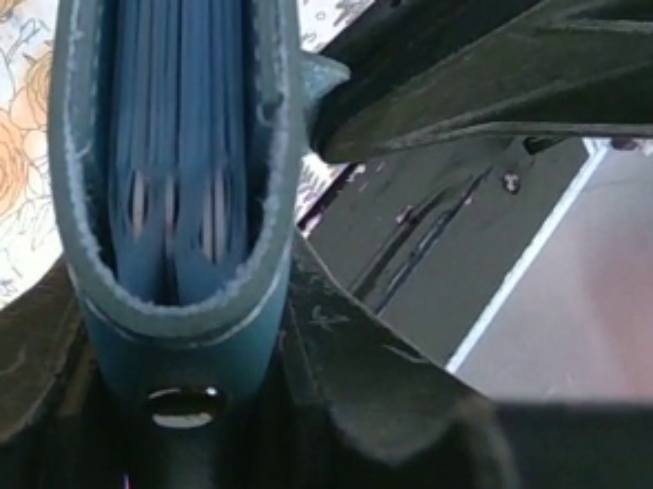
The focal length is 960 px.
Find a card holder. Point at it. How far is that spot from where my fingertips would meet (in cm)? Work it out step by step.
Where the fingertips would meet: pixel (194, 230), depth ~ 14.9 cm
Card holder: pixel (180, 94), depth ~ 8.0 cm
Ahead = object depth - fingertip depth = 8.0 - 14.9 = -6.9 cm
Right of the fingertips ~ 0.0 cm
Down from the fingertips ~ -2.0 cm
Distance = sqrt(ahead**2 + right**2 + down**2) = sqrt((-6.9)**2 + 0.0**2 + (-2.0)**2) = 7.2 cm
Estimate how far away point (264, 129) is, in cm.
7.7
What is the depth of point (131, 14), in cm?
8.5
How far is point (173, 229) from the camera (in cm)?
7.3
